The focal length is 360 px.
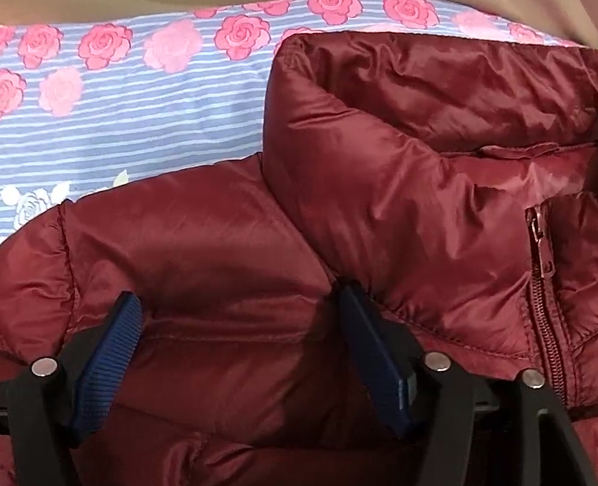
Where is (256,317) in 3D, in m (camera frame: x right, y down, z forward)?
(-0.013, 0.024, 0.115)

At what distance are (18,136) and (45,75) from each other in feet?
0.127

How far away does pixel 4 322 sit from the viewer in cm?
10.1

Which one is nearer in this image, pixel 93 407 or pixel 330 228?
pixel 93 407

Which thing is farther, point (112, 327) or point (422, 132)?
point (422, 132)

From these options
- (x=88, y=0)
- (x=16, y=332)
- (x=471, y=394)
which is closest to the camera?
(x=471, y=394)

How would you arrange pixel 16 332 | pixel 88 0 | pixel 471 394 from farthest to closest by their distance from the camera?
1. pixel 88 0
2. pixel 16 332
3. pixel 471 394

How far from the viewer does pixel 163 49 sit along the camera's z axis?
0.515ft

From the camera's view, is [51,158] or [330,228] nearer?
[330,228]

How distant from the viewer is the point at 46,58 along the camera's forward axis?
0.148 metres

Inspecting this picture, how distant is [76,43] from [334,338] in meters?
0.203

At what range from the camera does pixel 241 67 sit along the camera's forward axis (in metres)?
0.160

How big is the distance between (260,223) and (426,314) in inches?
2.41

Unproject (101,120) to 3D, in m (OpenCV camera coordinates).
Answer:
(-0.100, -0.062, 0.156)

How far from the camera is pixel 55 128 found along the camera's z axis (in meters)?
0.150

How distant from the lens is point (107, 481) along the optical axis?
8.3 cm

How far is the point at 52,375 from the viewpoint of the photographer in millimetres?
64

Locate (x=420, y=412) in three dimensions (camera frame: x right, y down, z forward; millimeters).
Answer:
(28, 38, 71)

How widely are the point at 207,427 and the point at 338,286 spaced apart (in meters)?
0.063

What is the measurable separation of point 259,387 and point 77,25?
8.50 inches

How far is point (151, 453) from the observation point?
93 millimetres

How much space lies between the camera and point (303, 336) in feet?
0.377
